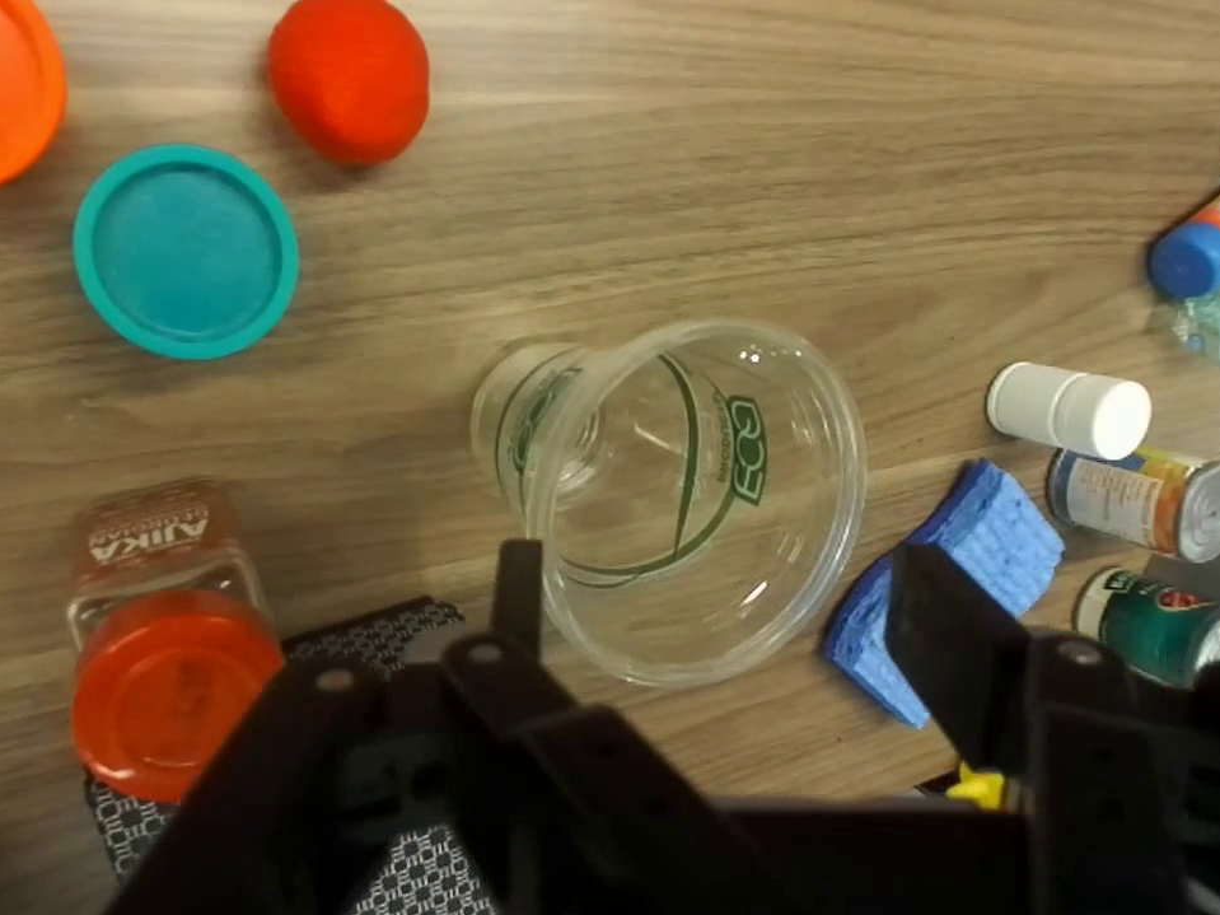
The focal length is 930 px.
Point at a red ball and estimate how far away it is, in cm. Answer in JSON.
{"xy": [350, 79], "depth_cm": 24.0}
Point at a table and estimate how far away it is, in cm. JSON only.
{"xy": [877, 190], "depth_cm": 36.7}
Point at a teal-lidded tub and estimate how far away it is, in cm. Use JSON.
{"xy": [187, 252], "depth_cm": 22.9}
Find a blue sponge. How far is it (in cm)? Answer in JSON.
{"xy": [991, 530], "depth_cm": 40.4}
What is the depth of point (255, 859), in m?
0.085
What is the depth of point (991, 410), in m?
0.414
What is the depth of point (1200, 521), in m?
0.394
